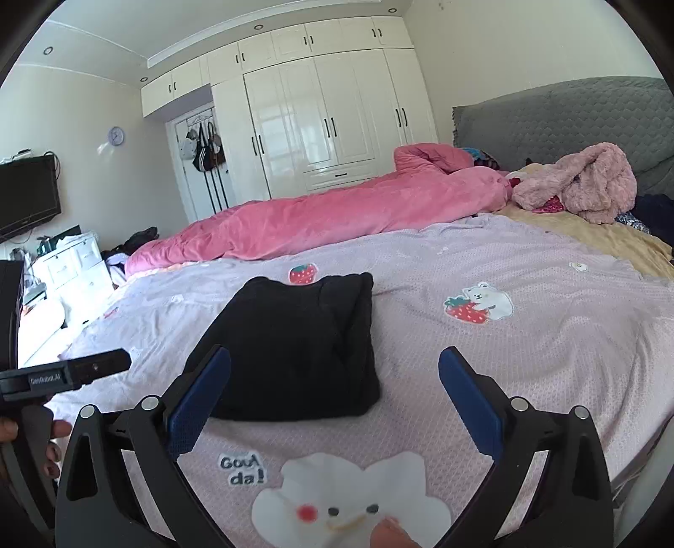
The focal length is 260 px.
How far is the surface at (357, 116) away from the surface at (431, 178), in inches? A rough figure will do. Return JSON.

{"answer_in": 83}

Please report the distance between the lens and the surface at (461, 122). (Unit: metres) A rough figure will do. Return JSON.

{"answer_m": 1.66}

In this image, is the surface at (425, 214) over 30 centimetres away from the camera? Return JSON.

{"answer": true}

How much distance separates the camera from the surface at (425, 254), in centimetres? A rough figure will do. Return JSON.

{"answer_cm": 47}

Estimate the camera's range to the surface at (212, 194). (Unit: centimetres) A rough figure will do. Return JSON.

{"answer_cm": 321}

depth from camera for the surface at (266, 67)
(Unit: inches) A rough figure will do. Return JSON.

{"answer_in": 83}

